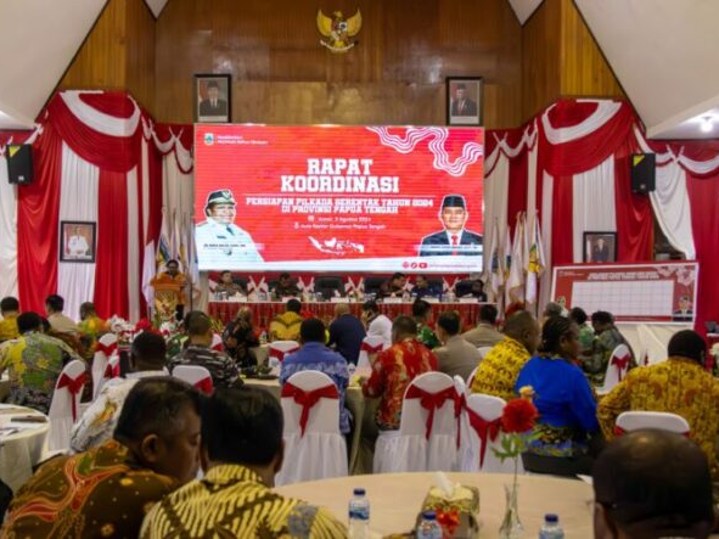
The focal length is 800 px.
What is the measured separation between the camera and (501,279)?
12.4 meters

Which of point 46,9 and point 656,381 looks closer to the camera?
point 656,381

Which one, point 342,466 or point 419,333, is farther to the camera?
point 419,333

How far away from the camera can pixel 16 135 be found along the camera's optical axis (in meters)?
11.3

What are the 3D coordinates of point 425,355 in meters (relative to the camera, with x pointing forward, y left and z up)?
(4.79, -0.39, -0.51)

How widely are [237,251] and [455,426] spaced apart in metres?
7.91

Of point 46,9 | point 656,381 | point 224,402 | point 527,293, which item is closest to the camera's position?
point 224,402

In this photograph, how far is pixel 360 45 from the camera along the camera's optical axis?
514 inches

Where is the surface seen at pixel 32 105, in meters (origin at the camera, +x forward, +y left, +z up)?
(10.92, 4.47, 2.24)

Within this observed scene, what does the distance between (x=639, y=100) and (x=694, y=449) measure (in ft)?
35.6

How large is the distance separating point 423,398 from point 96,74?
8463 millimetres

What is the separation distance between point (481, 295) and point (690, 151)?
3661mm

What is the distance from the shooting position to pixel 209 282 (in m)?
12.3

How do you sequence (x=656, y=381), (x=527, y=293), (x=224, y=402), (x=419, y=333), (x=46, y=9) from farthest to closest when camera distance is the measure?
1. (x=527, y=293)
2. (x=46, y=9)
3. (x=419, y=333)
4. (x=656, y=381)
5. (x=224, y=402)

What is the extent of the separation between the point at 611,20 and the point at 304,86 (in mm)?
4817

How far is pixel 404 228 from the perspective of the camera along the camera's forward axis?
12315 mm

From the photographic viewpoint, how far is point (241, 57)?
42.5 ft

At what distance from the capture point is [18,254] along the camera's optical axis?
36.9ft

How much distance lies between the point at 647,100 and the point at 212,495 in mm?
10832

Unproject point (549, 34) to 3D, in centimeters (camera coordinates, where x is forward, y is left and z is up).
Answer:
(1176, -277, 342)

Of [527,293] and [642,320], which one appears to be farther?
[527,293]

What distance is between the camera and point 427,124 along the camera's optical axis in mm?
12945

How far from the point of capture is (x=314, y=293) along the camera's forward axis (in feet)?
38.8
